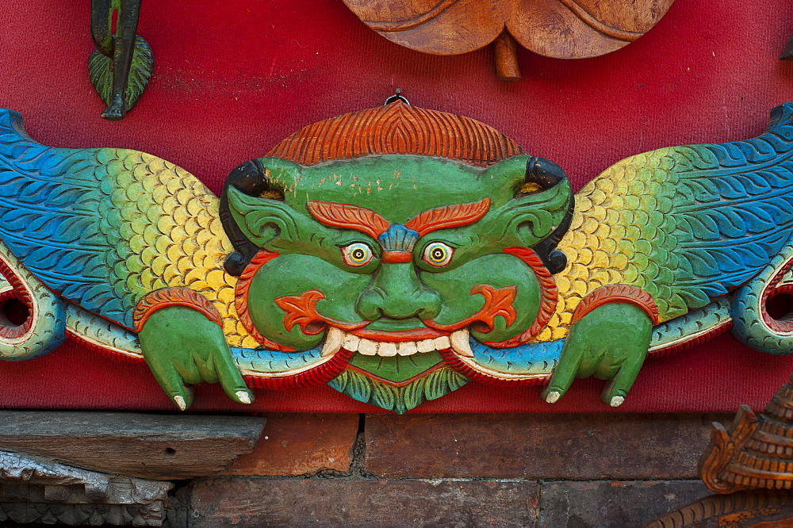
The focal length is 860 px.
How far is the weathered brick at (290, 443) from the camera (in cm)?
208.0
